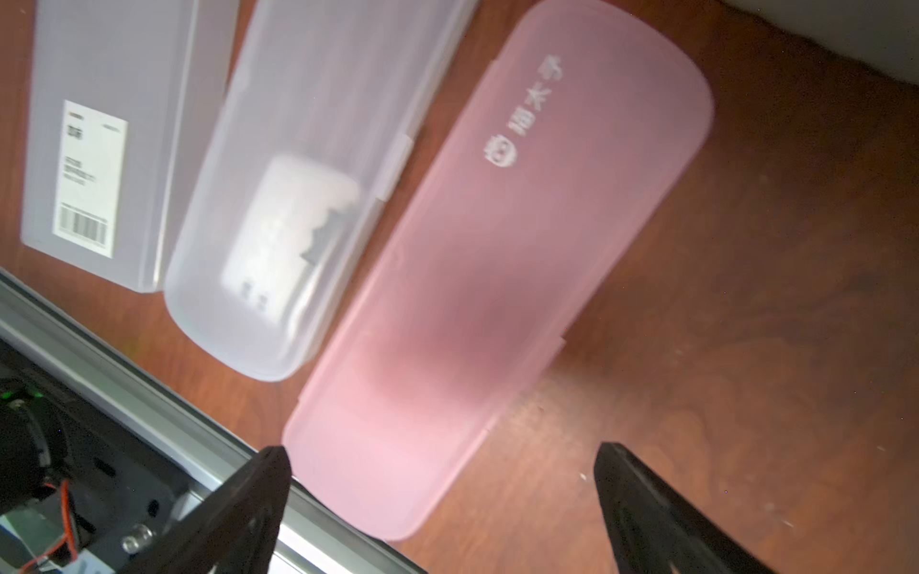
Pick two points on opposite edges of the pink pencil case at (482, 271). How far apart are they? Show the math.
Real size ≈ 24.0 cm
Edge pixels: (324, 504), (649, 26)
Apparent size = √((649 - 324)² + (504 - 26)²) = 578 px
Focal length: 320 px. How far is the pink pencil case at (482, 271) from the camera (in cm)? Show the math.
Distance = focal length · real size / apparent size = 320 · 24.0 / 578 = 13.3 cm
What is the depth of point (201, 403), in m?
0.173
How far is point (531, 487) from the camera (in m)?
0.149
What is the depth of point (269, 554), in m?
0.083
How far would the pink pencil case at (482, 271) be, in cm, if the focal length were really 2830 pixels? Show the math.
Distance = focal length · real size / apparent size = 2830 · 24.0 / 578 = 117.5 cm
